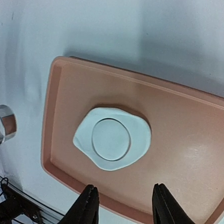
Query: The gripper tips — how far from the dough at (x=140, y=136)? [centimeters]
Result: about 14.7 cm
